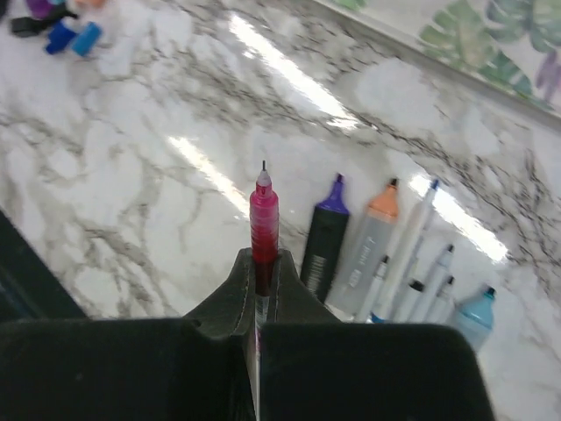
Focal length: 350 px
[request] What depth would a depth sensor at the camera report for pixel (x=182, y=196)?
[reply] It's about 0.296 m away.
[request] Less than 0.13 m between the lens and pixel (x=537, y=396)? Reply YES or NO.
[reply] NO
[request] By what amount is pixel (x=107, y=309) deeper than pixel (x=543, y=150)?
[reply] Roughly 0.103 m.
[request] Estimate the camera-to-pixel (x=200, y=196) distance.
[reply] Roughly 0.291 m.
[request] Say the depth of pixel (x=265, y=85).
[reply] Looks like 0.270 m.
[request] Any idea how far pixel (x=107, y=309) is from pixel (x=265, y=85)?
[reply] Straight line: 0.252 m.
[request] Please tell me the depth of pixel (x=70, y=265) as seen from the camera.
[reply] 0.334 m or so.
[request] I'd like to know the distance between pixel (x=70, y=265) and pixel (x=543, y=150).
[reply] About 0.406 m apart.
